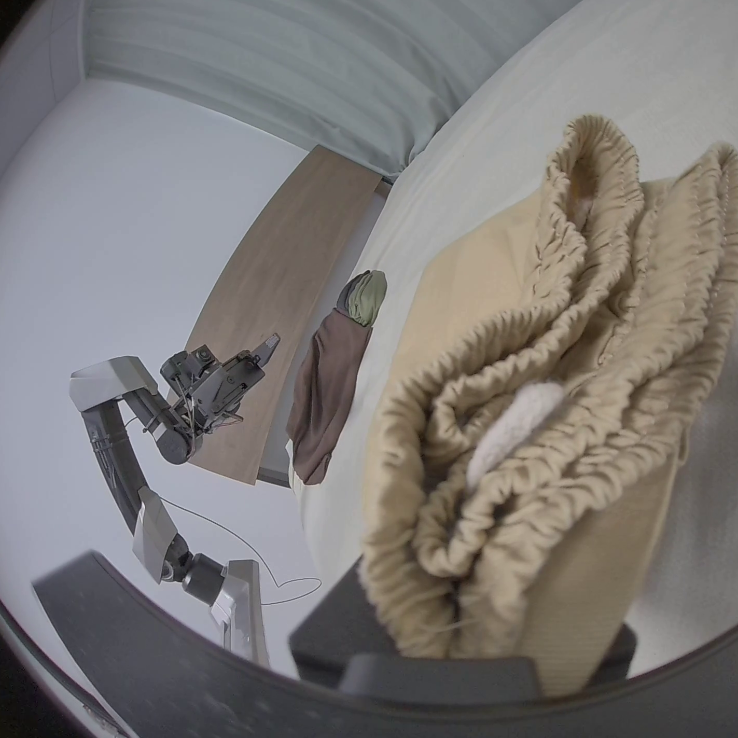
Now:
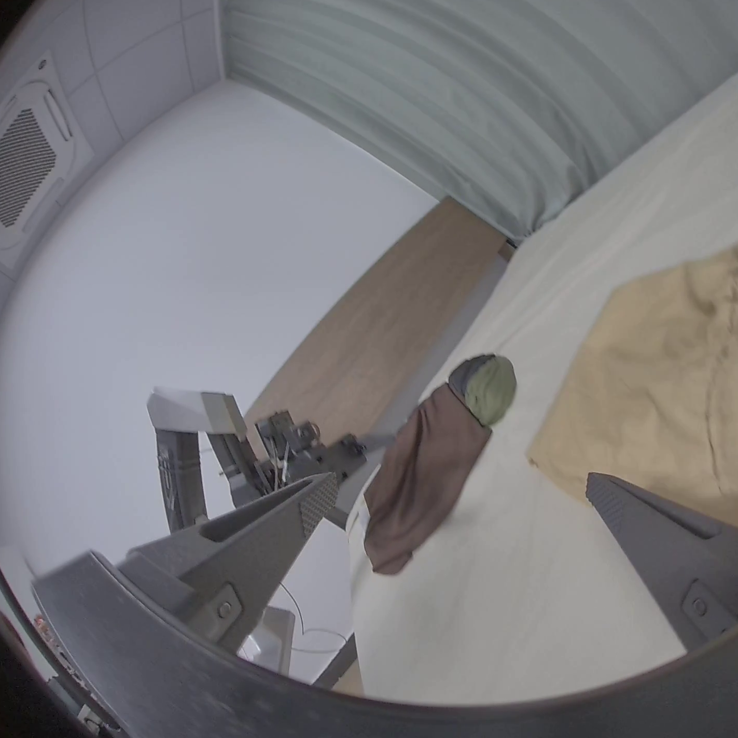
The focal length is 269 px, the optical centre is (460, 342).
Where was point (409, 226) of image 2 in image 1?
[282, 182]
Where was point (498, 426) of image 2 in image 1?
[375, 322]
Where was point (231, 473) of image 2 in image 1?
[152, 426]
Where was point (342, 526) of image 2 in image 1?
[284, 483]
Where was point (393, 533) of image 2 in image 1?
[312, 444]
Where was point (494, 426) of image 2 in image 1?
[372, 324]
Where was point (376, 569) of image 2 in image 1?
[306, 482]
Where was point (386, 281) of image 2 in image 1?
[267, 239]
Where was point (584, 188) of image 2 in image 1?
[448, 116]
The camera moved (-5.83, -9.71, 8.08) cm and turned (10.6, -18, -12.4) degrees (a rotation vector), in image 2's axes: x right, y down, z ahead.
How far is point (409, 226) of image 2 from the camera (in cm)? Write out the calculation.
In image 1: (282, 182)
Lens distortion: too large to triangulate
Depth ≈ 123.7 cm
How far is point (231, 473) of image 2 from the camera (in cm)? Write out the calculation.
In image 1: (152, 426)
Lens distortion: too large to triangulate
Depth ≈ 28.6 cm
